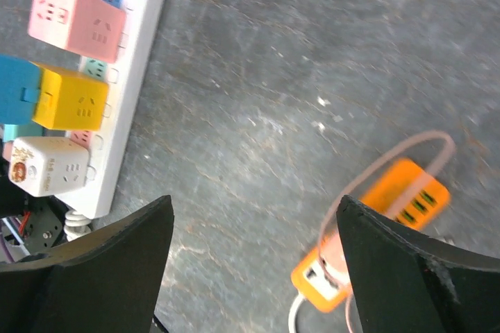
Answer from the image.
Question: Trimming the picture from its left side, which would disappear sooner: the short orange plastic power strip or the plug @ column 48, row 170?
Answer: the plug

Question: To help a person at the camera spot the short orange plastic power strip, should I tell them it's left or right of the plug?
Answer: right

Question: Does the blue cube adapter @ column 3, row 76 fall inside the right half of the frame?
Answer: no

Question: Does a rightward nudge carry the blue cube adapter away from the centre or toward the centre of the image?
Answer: toward the centre

